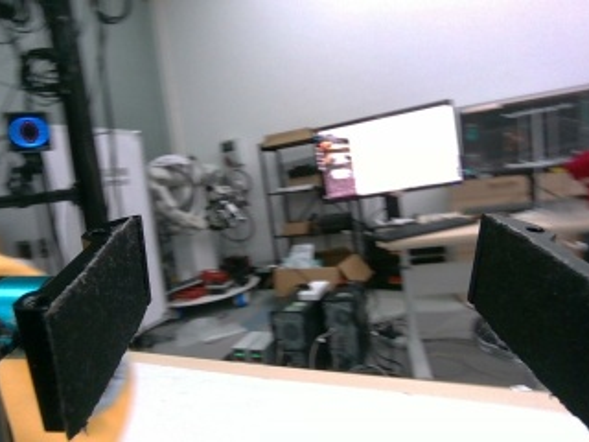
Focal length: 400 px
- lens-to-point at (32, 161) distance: 1.27 meters
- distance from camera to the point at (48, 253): 1.98 meters
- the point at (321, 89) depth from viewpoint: 3.48 meters
